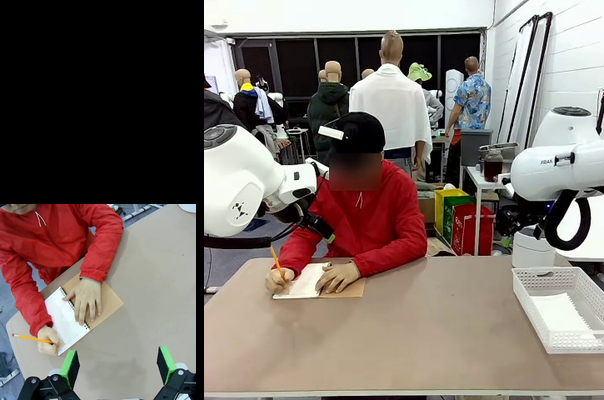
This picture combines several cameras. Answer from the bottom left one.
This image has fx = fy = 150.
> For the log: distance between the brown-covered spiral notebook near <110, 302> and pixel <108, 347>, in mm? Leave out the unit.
143
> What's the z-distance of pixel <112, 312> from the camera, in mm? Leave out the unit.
458
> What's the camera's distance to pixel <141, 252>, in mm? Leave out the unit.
502
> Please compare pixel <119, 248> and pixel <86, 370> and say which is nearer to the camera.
pixel <86, 370>
